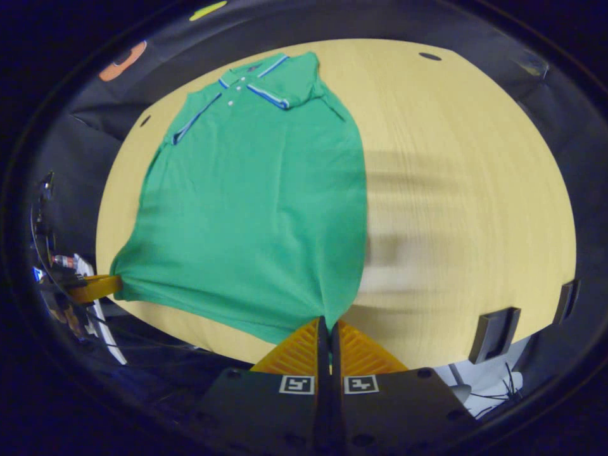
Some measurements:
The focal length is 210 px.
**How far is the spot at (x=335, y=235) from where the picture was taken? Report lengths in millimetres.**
That's 189 mm.

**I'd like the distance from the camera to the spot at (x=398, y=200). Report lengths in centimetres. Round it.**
18 cm, roughly.

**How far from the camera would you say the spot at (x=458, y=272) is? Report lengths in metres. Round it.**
Roughly 0.15 m from the viewpoint.

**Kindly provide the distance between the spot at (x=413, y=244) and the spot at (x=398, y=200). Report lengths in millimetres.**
Roughly 51 mm.

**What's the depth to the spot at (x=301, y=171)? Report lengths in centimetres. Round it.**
22 cm, roughly.

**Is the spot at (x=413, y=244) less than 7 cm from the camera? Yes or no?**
no

